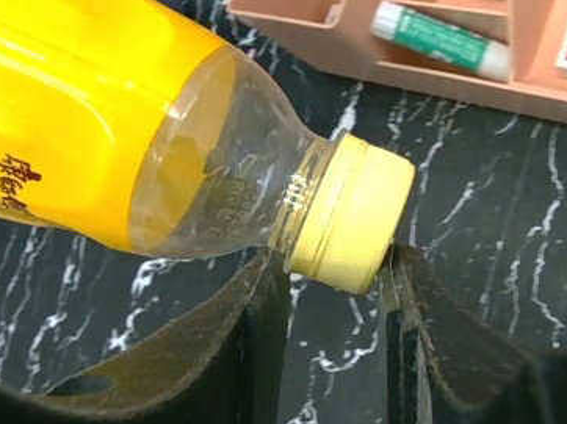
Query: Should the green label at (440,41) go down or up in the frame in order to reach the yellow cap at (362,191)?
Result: Down.
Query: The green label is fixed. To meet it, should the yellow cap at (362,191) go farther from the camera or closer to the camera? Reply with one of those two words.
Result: Farther.
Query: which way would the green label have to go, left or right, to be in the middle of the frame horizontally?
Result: Left.
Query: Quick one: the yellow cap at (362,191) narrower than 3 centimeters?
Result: Yes.
